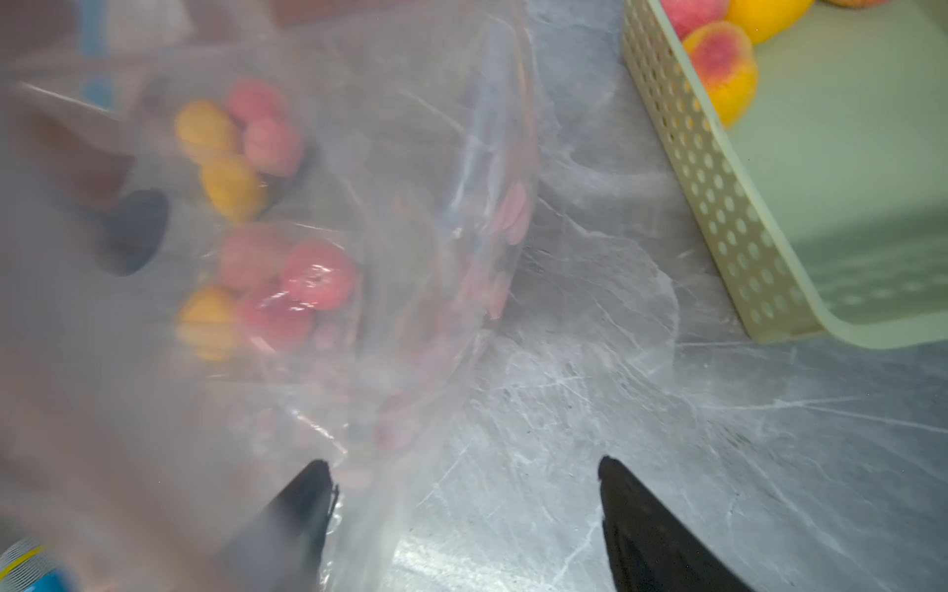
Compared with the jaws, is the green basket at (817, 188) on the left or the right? Right
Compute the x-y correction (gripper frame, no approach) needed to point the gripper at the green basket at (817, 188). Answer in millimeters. 245 millimeters right; 43 millimeters up
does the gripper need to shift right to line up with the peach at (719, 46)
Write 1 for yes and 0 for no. 1
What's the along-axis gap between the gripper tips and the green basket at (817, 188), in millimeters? 176 millimeters
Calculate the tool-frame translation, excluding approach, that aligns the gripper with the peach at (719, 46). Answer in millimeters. 167 millimeters right; 124 millimeters up
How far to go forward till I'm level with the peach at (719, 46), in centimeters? 20.3 centimeters
